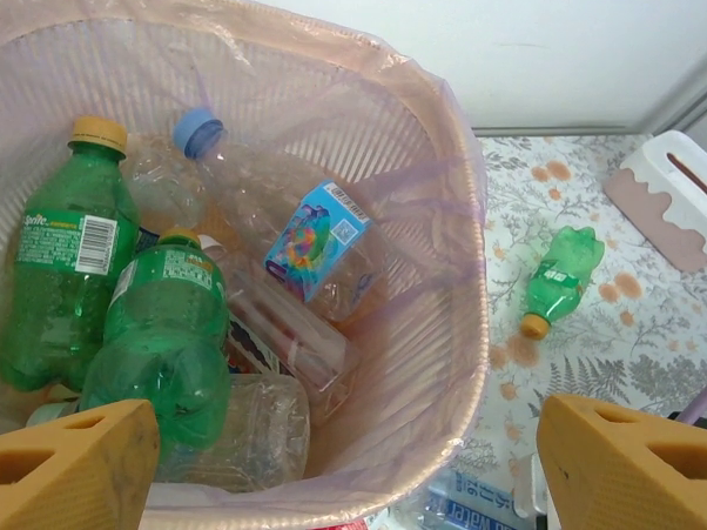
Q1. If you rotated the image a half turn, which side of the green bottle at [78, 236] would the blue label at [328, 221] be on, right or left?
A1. left

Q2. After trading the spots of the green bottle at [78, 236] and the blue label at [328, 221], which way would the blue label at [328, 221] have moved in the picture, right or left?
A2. left

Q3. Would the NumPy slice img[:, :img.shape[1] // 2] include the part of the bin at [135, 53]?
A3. yes

